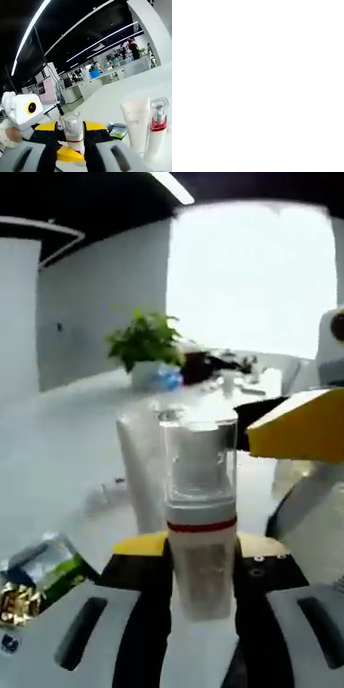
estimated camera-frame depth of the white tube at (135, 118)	5.5 inches
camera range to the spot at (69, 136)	4.7 inches
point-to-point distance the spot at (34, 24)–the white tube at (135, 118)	89.2 inches
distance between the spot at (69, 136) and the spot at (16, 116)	4.1 inches
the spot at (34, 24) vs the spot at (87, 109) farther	the spot at (34, 24)
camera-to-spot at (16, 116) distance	4.7 inches
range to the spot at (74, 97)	157.9 inches
